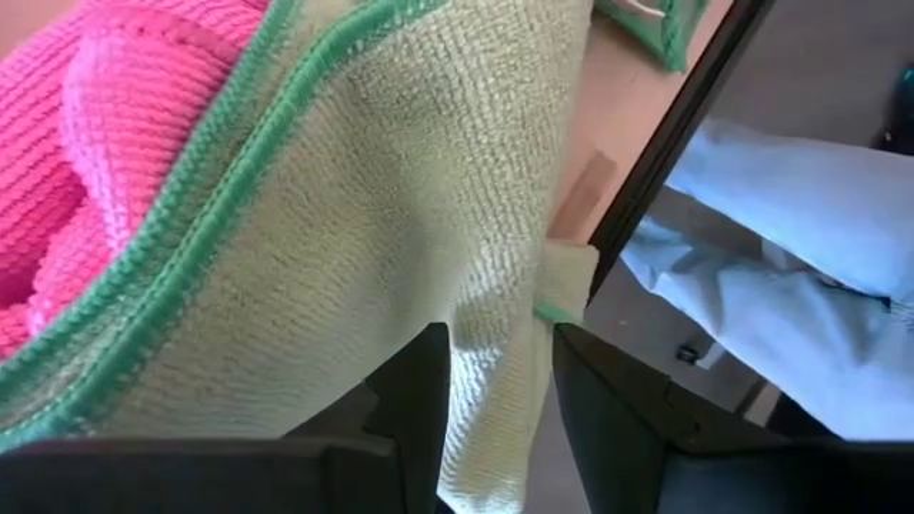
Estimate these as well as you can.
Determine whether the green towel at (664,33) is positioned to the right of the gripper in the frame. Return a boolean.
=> True
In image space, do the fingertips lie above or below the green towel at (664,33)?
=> Below
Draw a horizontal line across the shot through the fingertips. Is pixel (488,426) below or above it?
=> Below
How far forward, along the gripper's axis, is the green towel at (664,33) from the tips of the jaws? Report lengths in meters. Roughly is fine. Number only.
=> 0.11
